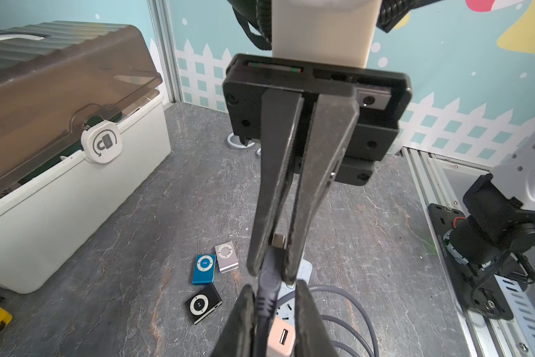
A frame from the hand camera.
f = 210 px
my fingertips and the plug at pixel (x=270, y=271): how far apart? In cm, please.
1.4 cm.
